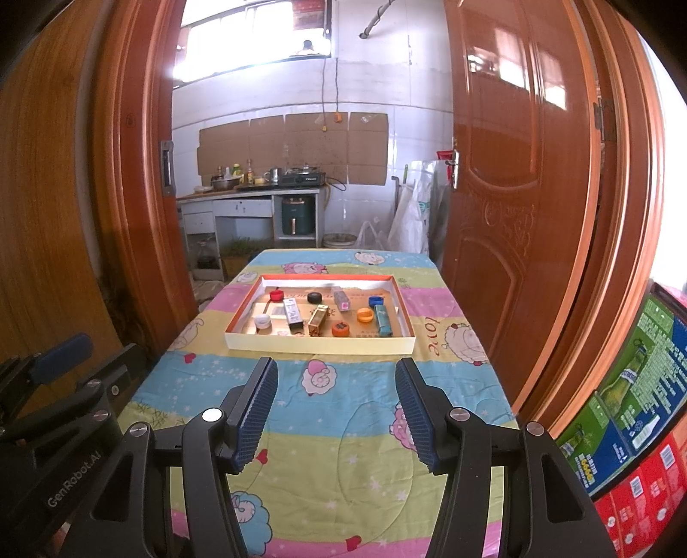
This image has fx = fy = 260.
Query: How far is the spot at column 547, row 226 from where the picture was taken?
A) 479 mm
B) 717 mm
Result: A)
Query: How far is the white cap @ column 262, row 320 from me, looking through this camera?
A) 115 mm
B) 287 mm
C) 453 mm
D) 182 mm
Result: C)
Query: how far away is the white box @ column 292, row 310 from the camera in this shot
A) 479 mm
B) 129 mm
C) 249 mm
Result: A)
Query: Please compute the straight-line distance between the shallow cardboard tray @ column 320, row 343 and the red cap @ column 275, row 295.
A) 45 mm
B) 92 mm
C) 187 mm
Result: C)
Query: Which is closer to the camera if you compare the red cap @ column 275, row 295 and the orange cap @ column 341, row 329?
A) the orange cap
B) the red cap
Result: A)
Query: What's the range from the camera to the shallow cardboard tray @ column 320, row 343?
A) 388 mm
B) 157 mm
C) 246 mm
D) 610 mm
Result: A)
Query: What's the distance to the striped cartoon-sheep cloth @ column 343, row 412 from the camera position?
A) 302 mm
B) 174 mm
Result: A)
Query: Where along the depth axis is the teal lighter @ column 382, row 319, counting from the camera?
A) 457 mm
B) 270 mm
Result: A)
